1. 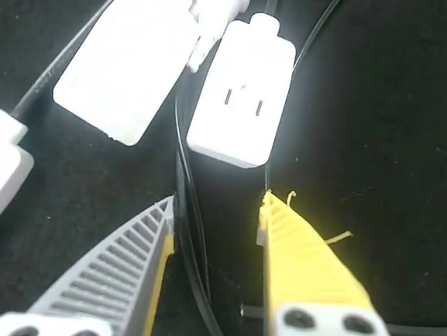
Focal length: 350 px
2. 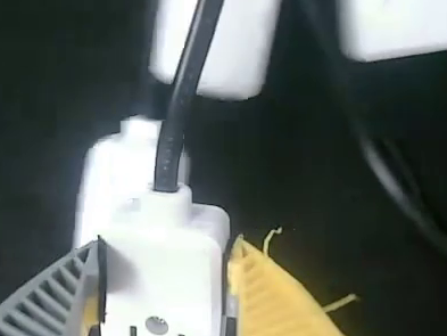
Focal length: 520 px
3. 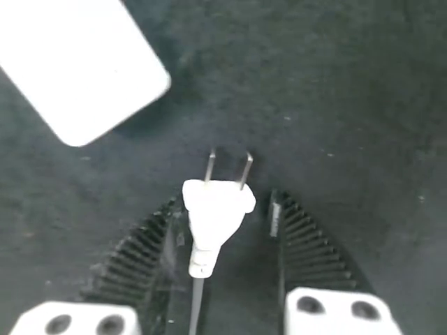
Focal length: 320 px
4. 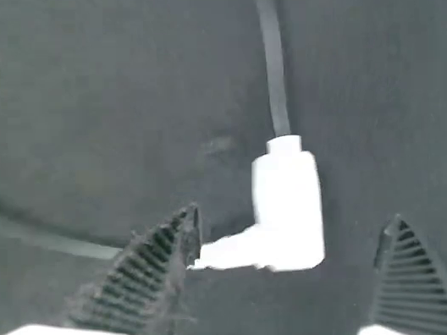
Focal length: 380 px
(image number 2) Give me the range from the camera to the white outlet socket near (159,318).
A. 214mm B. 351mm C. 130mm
C
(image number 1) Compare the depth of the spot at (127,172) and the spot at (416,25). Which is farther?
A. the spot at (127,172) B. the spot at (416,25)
B
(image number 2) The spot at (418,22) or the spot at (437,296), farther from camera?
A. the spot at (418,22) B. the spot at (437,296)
B
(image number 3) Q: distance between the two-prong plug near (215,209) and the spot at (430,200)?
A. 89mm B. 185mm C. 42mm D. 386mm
A
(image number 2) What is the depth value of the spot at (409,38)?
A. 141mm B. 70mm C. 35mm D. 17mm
A
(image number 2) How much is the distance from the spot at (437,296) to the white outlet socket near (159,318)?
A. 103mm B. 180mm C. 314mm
A
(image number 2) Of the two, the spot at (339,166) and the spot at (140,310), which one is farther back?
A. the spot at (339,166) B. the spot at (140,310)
A
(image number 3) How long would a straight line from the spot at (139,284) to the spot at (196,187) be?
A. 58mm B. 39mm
B
